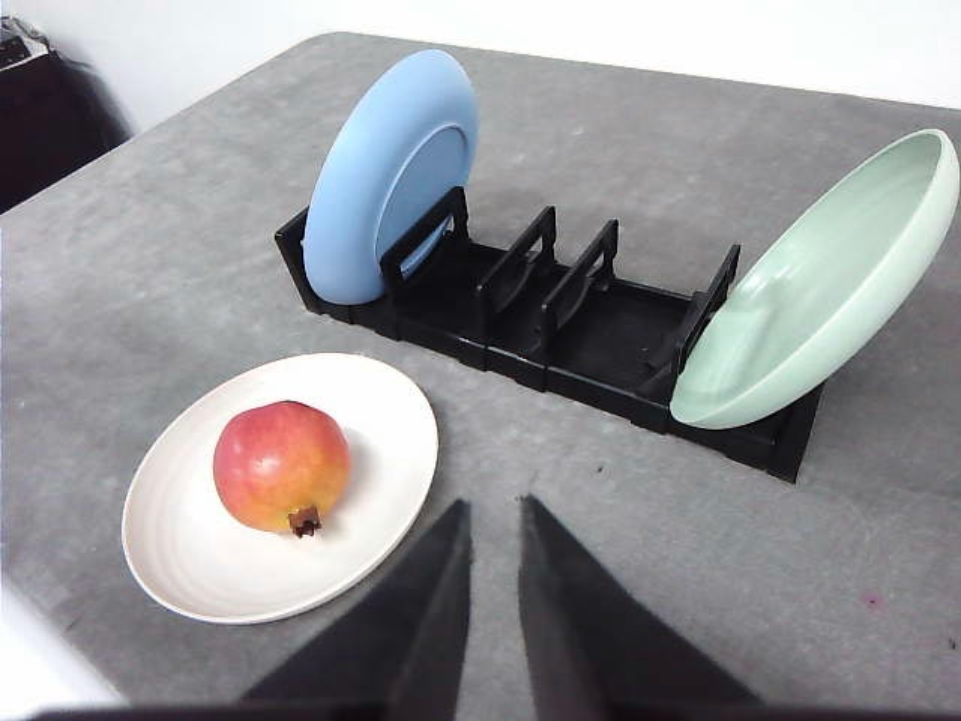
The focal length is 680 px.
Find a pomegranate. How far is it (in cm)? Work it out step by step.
Location: (281, 464)
Edge pixels: (213, 467), (350, 467)
Span in pixels = 350 - 213 = 137 px
Actual span ≈ 7.8 cm
Distance from the camera = focal length * actual span / span in pixels = 680 * 7.8 / 137 = 38.7 cm
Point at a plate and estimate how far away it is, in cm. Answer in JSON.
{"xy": [383, 436], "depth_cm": 46.8}
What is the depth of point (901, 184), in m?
0.384
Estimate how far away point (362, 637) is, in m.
0.078
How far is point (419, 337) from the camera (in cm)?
53.1
